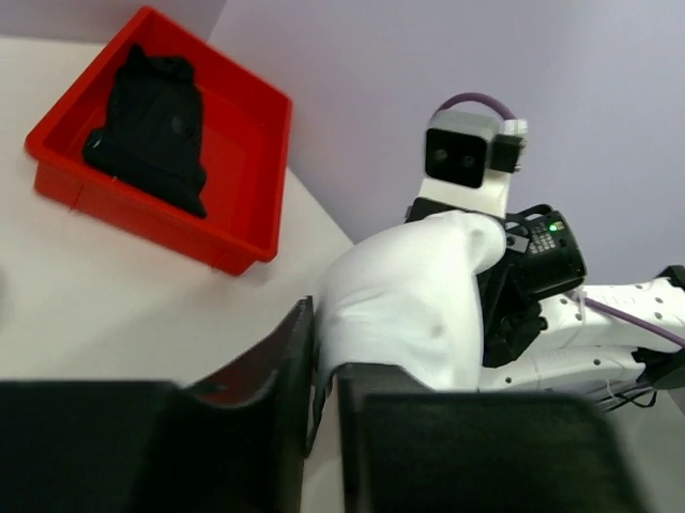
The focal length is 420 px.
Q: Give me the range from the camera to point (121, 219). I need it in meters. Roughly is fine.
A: Maybe 0.49 m.
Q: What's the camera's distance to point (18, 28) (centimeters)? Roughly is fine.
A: Around 58 cm.
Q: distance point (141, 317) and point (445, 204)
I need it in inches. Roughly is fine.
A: 14 in or so.
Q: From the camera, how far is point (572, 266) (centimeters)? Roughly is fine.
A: 31 cm.
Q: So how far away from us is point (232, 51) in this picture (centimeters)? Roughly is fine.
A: It's roughly 85 cm from the lens.
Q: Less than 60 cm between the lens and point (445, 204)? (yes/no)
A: Yes.
